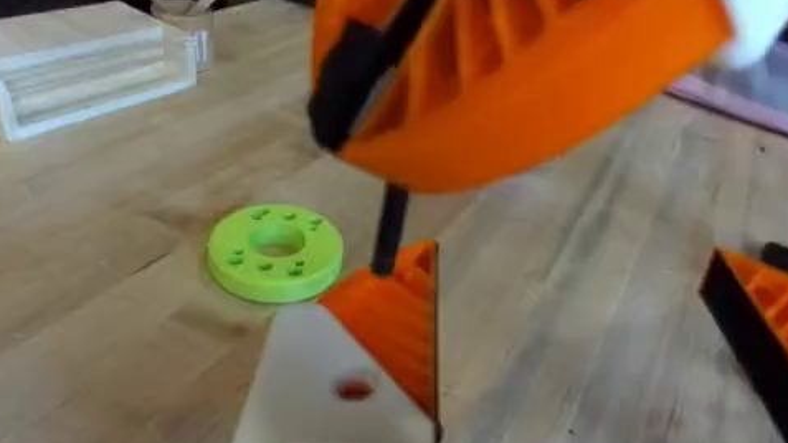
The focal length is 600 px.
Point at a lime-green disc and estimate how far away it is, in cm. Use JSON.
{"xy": [275, 243], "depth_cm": 42.3}
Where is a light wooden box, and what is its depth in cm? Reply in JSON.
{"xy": [35, 73], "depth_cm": 48.9}
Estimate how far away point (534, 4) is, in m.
0.088
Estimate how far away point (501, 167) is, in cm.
9.7
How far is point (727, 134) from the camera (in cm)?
75.5
